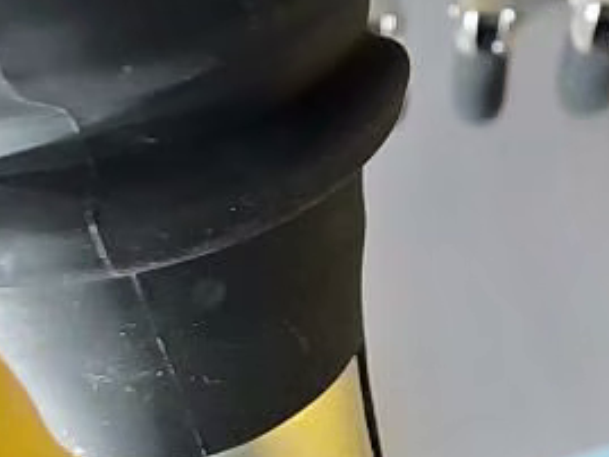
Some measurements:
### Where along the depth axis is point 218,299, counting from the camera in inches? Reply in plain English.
Around 3.3 in.

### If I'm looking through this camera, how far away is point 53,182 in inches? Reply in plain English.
Point 53,182 sits about 2.7 in away.

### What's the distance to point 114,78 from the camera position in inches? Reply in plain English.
2.4 in, roughly.

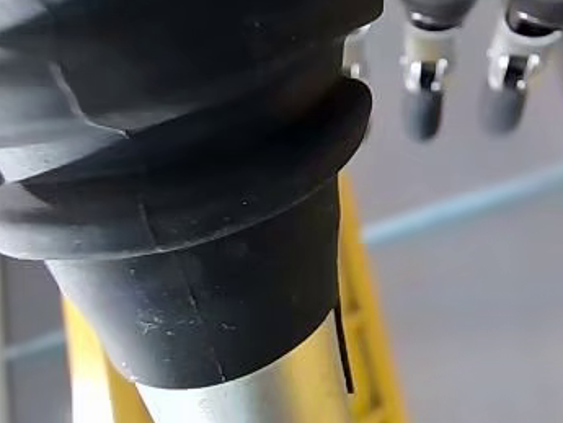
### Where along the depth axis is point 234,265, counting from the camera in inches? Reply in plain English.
Around 3.3 in.

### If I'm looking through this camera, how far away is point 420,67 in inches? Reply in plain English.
Point 420,67 sits about 6.0 in away.

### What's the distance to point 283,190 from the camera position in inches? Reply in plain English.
2.8 in, roughly.

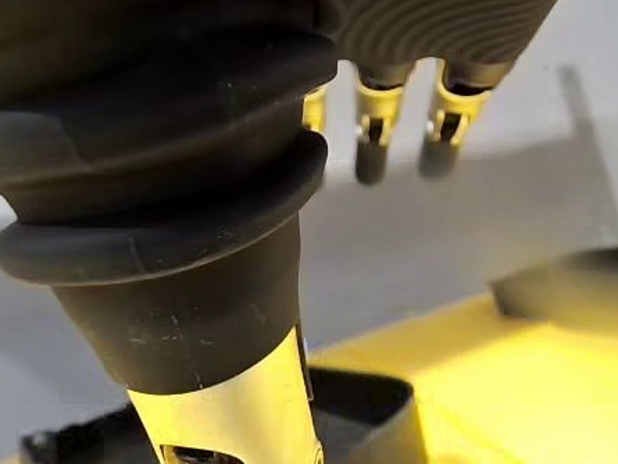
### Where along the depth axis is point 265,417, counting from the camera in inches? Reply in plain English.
Around 3.4 in.

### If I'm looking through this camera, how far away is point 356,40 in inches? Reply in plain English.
Point 356,40 sits about 3.9 in away.

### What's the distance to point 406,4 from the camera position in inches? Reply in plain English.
3.2 in, roughly.

